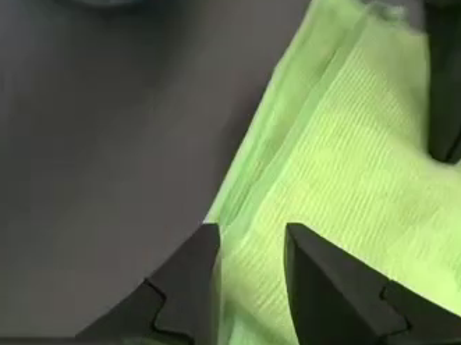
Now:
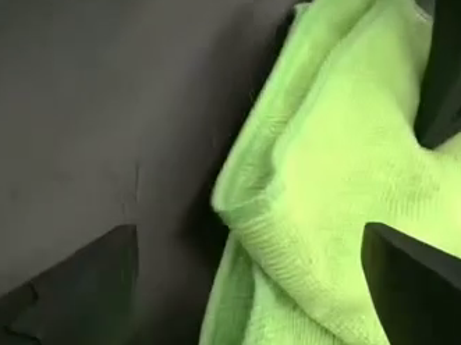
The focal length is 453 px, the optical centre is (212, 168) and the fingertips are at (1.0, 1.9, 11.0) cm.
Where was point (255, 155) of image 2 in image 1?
[232, 212]
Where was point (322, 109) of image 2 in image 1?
[301, 152]
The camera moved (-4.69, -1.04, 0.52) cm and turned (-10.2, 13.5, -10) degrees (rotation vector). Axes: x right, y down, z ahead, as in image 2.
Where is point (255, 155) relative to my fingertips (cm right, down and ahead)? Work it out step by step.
In image 1: (232, 212)
Lens distortion: small
With the camera's turn undone = (232, 212) rotated by (10.2, -13.5, 10) degrees = (123, 125)
Disparity in x = 123 - 255 = -132 px
Pixels from centre = 123 - 212 = -89 px
Depth = (focal length * move right - pixels from centre * move ahead) / disparity = (453 * (-4.69) - (-89) * 0.52) / (-132) = (-2124.57 - (-46.28)) / (-132) = -2078.29 / (-132) = 15.7 cm
Right of the camera = (x - centre x) * depth / focal length = (255 - 212) * 15.7 / 453 = 1.5 cm
Down from the camera = (y - centre y) * depth / focal length = (155 - 168) * 15.7 / 453 = -0.5 cm
Offset = (right, down, depth) - fingertips = (1.5, -0.5, 15.7) - (1.0, 1.9, 11.0) = (0.5, -2.4, 4.7) cm
Between the fingers? no
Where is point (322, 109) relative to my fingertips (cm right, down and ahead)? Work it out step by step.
In image 1: (301, 152)
Lens distortion: small
With the camera's turn undone = (301, 152) rotated by (10.2, -13.5, 10) degrees = (203, 78)
Disparity in x = 203 - 322 = -119 px
Pixels from centre = 203 - 212 = -9 px
Depth = (focal length * move right - pixels from centre * move ahead) / disparity = (453 * (-4.69) - (-9) * 0.52) / (-119) = (-2124.57 - (-4.68)) / (-119) = -2119.89 / (-119) = 17.8 cm
Right of the camera = (x - centre x) * depth / focal length = (322 - 212) * 17.8 / 453 = 4.3 cm
Down from the camera = (y - centre y) * depth / focal length = (109 - 168) * 17.8 / 453 = -2.3 cm
Offset = (right, down, depth) - fingertips = (4.3, -2.3, 17.8) - (1.0, 1.9, 11.0) = (3.3, -4.2, 6.8) cm
Between the fingers? no
